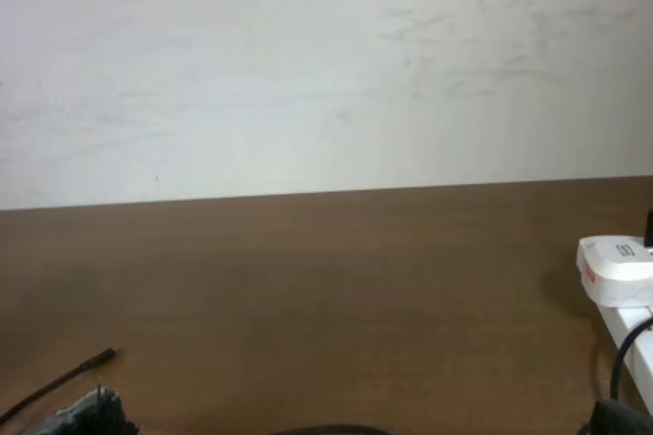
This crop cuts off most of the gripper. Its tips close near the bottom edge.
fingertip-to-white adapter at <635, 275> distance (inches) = 11.8
